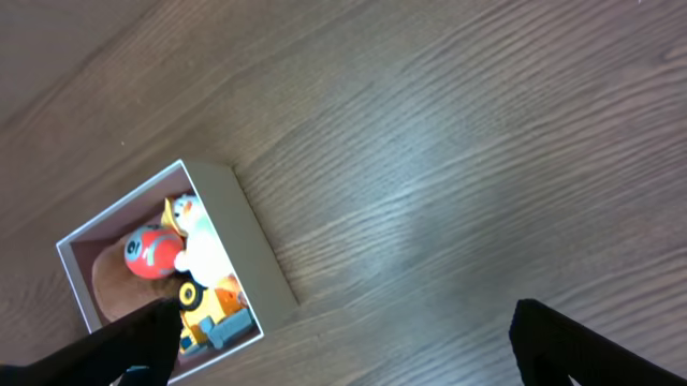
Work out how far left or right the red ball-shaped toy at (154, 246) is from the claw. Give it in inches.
Lining my fingers up with the red ball-shaped toy at (154, 246) takes a sideways move of 7.8 inches to the left.
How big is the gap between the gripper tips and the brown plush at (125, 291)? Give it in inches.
The separation between the fingertips and the brown plush at (125, 291) measures 14.8 inches.
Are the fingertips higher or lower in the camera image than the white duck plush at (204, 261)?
In the camera image, the fingertips appear lower than the white duck plush at (204, 261).
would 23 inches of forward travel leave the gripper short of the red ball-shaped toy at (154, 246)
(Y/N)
N
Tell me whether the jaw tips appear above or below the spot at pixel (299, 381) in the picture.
The jaw tips appear above the spot at pixel (299, 381) in the picture.
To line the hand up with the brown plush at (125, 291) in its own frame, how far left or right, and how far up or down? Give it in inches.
To center the brown plush at (125, 291) on the tool axis, the gripper moves 9.3 inches to the left and 7.3 inches down.
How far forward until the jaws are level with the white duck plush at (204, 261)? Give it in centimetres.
Counting only the direction the gripper points, the white duck plush at (204, 261) is ahead of the jaw tips by 22.9 centimetres.
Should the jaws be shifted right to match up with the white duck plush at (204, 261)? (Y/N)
N
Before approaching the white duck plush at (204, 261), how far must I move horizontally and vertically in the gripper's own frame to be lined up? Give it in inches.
To line the gripper up with the white duck plush at (204, 261) in its own frame, it should move 5.7 inches to the left and 5.8 inches down.
